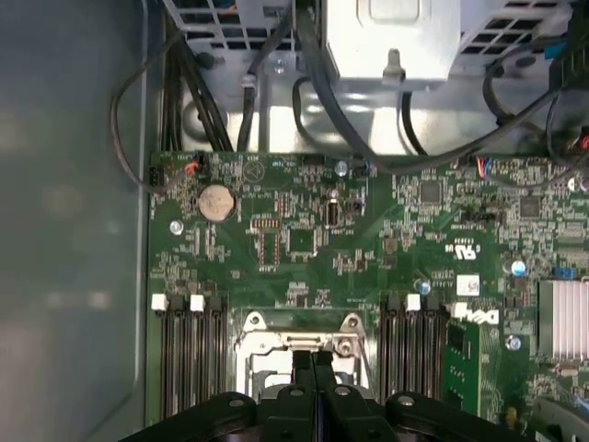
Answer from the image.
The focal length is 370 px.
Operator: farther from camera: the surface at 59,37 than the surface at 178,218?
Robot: no
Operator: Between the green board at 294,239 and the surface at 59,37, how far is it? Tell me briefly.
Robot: 0.139 metres
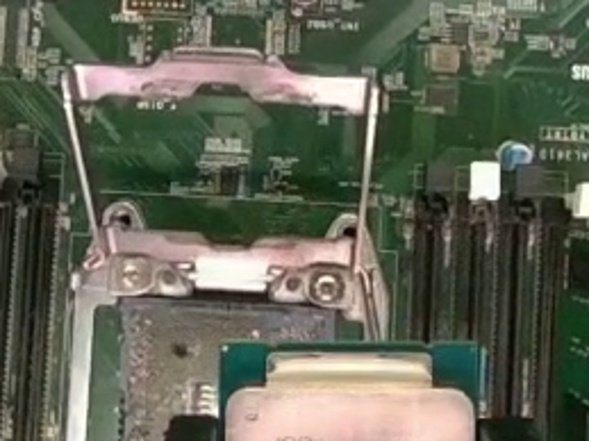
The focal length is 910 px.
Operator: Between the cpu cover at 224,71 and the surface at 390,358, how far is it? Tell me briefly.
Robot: 0.087 metres
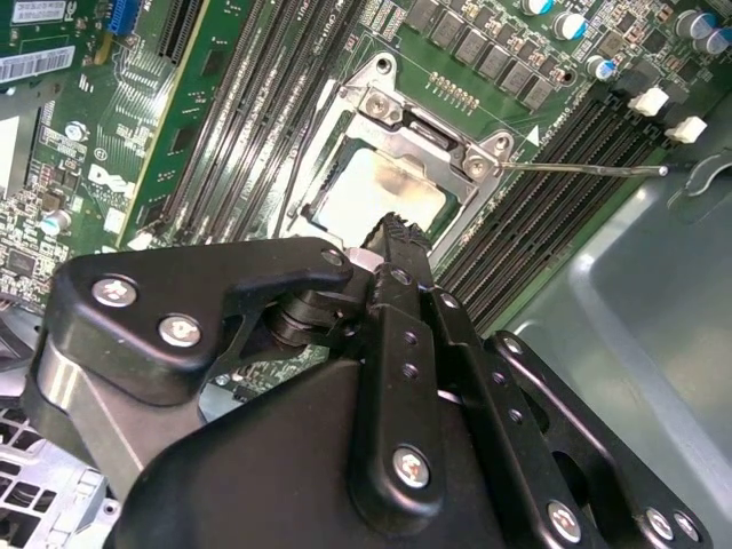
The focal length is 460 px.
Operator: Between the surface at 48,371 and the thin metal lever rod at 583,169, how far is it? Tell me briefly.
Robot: 0.190 metres
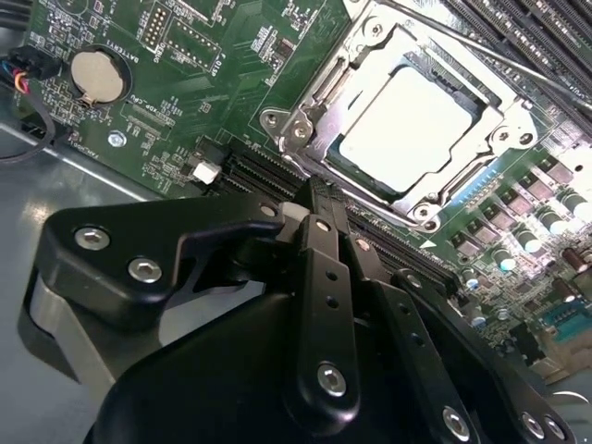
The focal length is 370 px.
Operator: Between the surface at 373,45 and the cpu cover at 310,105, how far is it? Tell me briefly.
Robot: 0.032 metres
